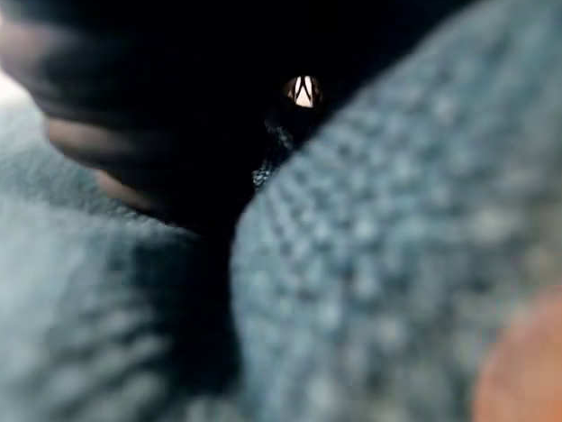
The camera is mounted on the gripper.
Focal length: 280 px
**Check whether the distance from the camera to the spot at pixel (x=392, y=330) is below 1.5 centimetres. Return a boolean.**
false

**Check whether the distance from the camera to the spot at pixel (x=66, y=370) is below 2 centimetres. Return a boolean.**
false

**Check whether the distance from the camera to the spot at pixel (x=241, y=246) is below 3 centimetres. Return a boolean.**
false

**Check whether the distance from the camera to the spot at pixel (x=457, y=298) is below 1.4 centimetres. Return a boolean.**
false

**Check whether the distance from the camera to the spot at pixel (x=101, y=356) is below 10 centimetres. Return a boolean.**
true

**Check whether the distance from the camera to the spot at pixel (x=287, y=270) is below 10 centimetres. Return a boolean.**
true

